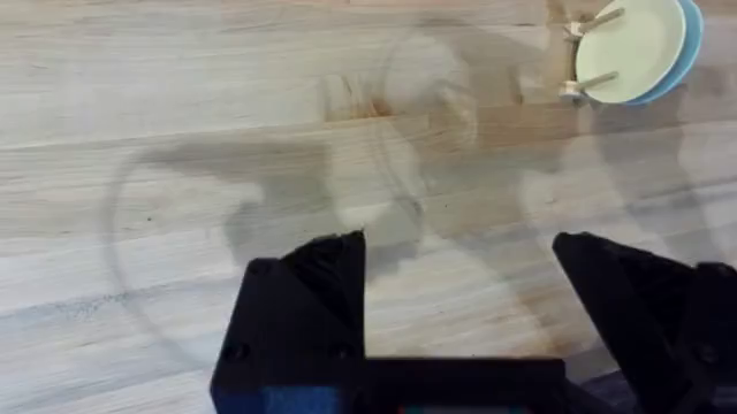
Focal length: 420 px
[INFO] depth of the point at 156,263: 396 millimetres
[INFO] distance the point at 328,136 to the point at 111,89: 201 millimetres
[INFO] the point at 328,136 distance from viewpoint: 432 millimetres
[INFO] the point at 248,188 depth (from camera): 414 millimetres
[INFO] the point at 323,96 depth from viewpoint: 428 millimetres
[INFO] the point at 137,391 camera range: 399 millimetres
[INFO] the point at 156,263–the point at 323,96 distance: 230 millimetres
